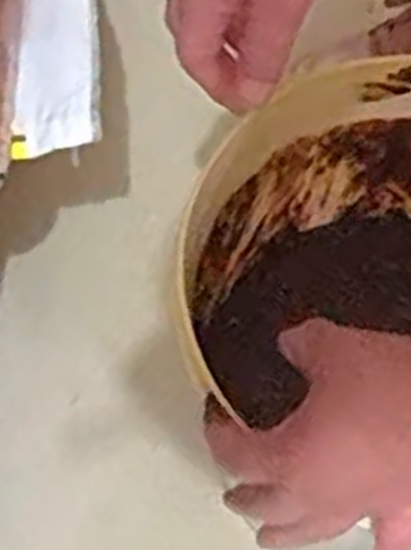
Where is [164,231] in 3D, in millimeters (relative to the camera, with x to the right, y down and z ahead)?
(-32, -34, 808)

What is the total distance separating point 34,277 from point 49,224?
1.78 inches

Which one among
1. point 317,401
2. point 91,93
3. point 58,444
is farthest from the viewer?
point 58,444

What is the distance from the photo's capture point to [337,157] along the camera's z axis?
62.0cm

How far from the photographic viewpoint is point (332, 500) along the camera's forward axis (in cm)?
41.1

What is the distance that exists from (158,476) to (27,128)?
25.6 cm

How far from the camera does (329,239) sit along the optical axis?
0.706 m

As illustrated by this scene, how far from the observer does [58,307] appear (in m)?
0.781

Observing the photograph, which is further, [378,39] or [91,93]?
[378,39]

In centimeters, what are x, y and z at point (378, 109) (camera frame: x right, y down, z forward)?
(10.0, -9.5, 58.5)

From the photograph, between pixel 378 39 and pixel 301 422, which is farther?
pixel 378 39

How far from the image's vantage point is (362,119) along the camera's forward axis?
1.940ft

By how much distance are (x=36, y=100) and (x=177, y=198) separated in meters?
0.202

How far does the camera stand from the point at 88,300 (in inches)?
30.86

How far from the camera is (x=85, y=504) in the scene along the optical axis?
0.713 m

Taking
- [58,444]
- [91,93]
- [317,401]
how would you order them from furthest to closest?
[58,444] > [91,93] > [317,401]

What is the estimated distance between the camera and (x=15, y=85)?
25.47 inches

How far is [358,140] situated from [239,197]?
85mm

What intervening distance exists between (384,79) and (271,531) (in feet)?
0.829

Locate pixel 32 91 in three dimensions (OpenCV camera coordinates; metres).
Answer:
(-0.107, -0.113, 0.646)

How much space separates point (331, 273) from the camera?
0.695 meters

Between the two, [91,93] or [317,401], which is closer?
[317,401]

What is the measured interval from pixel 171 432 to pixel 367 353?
0.361m
